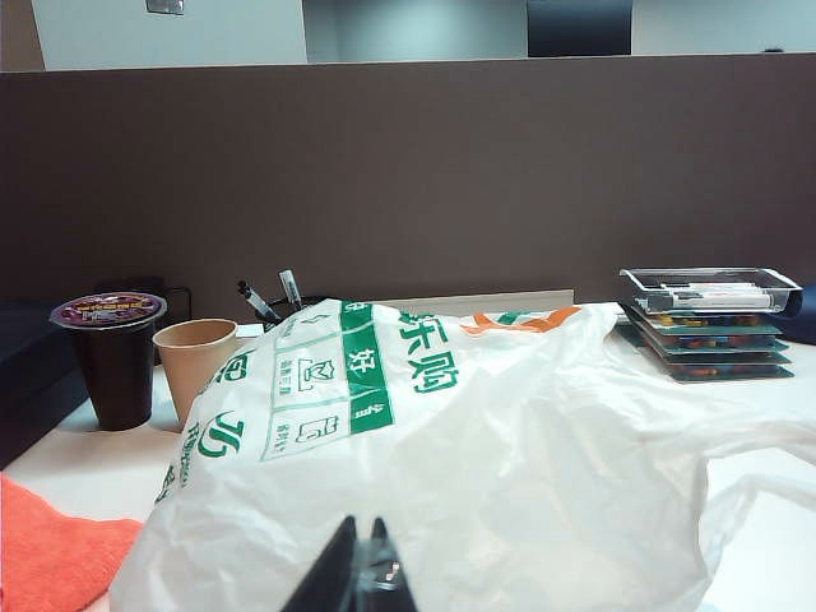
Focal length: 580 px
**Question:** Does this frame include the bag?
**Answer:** Yes

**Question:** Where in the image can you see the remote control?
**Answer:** I'd need a view that shows the remote control, and this one doesn't.

